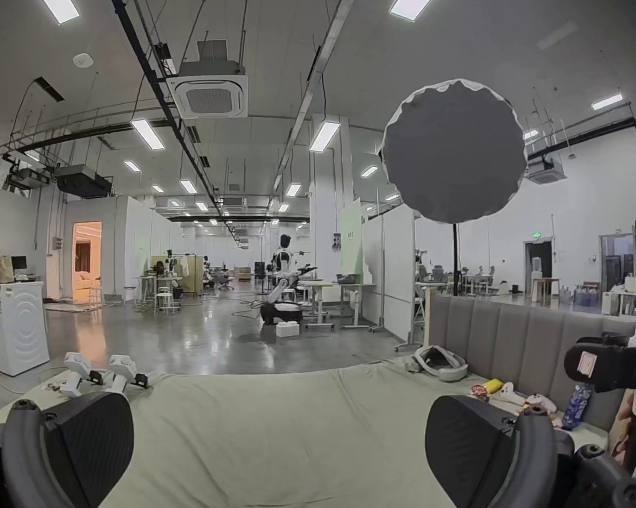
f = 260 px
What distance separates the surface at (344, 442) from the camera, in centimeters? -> Depth: 63.7 cm.
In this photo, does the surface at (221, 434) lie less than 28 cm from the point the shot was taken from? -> No.
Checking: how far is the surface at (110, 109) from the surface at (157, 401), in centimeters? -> 693.9 cm or so.
